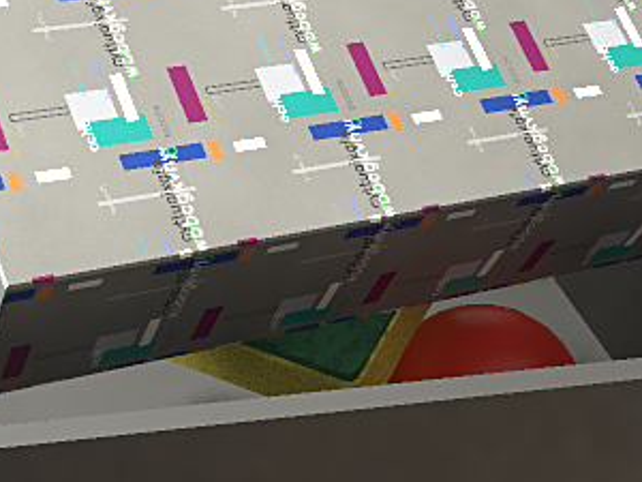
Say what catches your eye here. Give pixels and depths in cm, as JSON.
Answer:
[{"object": "box", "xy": [242, 54], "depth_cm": 44.9}]

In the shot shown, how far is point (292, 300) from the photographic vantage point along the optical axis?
45.9 centimetres

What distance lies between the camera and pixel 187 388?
59.4 cm

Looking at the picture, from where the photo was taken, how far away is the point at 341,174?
438mm

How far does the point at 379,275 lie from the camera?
46.6 cm

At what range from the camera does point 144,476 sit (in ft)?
1.240
